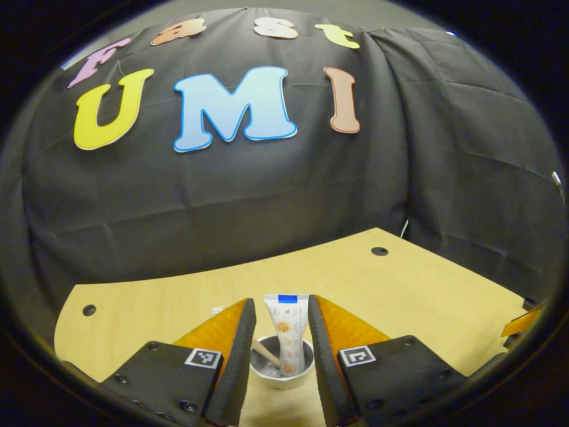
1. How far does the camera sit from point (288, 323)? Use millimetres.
The camera is 129 millimetres from point (288, 323).
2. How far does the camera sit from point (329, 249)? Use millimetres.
The camera is 622 millimetres from point (329, 249).
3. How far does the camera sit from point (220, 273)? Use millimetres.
The camera is 523 millimetres from point (220, 273).
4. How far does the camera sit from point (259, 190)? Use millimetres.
The camera is 656 millimetres from point (259, 190).
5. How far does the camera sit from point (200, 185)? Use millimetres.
The camera is 576 millimetres from point (200, 185).
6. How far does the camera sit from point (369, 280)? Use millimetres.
The camera is 440 millimetres from point (369, 280).
